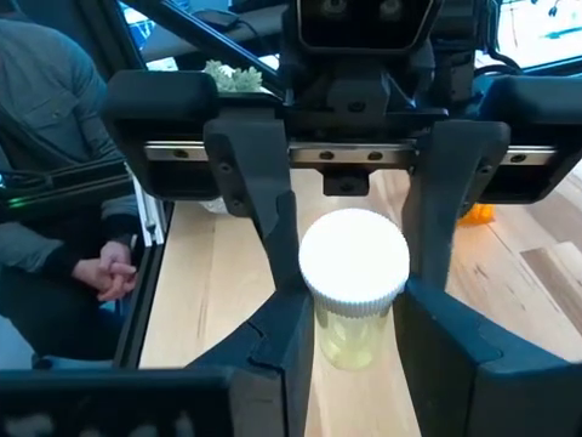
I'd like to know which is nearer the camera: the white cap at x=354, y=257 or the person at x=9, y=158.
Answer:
the white cap
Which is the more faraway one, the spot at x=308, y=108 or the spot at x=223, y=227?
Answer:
the spot at x=223, y=227
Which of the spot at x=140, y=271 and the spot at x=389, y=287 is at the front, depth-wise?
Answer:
the spot at x=389, y=287
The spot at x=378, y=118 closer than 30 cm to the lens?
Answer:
yep
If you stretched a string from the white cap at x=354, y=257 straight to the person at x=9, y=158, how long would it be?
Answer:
96.0 cm
